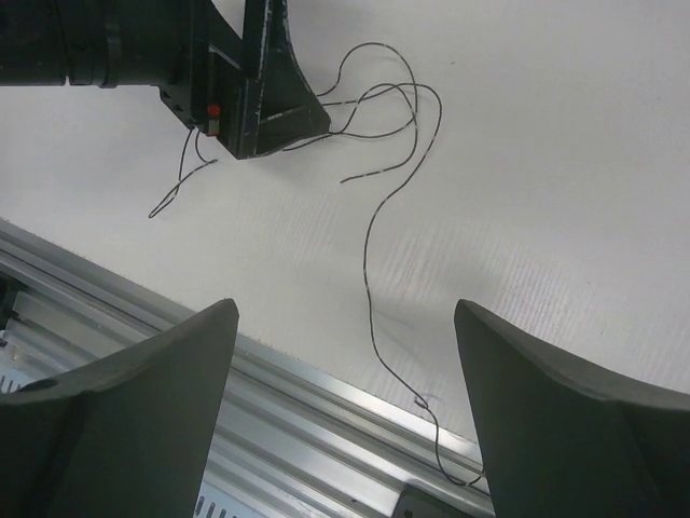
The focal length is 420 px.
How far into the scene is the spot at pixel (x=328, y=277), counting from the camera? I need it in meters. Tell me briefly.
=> 0.34 m or so.
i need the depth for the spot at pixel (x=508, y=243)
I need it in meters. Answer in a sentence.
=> It's roughly 0.30 m from the lens.
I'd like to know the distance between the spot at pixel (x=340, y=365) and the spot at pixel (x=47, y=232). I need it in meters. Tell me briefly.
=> About 0.32 m, straight-line.
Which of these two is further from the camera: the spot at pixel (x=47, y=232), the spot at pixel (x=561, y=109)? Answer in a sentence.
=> The spot at pixel (x=47, y=232) is the farther one.
